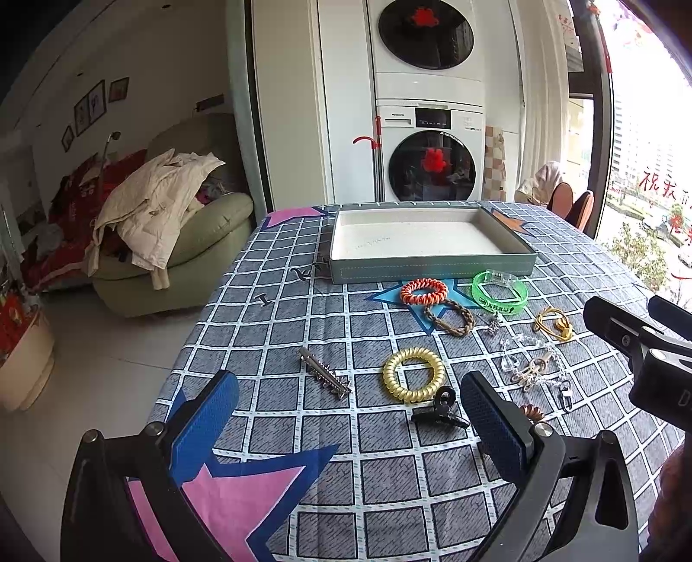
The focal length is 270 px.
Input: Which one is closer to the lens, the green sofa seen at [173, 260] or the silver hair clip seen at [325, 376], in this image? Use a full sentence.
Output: Of the green sofa seen at [173, 260] and the silver hair clip seen at [325, 376], the lower depth value goes to the silver hair clip.
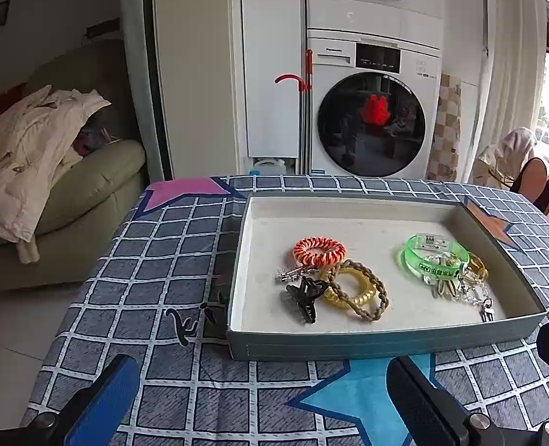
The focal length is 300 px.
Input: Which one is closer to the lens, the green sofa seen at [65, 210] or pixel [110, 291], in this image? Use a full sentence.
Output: Of the green sofa seen at [65, 210] and pixel [110, 291], the lower depth value goes to pixel [110, 291].
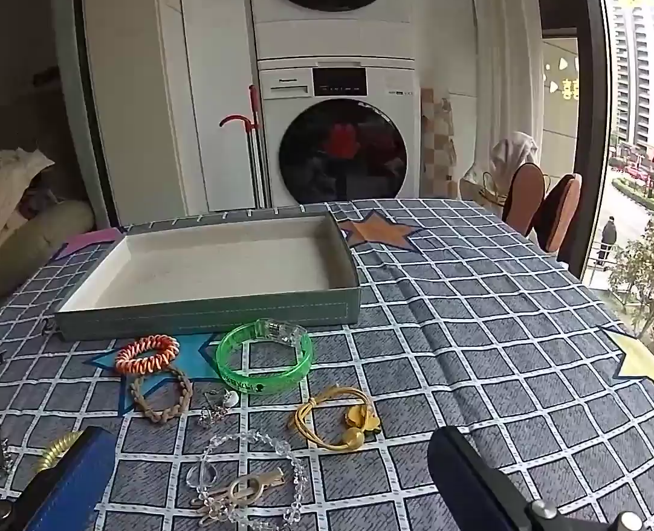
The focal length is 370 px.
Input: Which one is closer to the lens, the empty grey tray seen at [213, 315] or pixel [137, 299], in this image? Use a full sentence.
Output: Of the empty grey tray seen at [213, 315] and pixel [137, 299], the lower depth value goes to the empty grey tray seen at [213, 315].
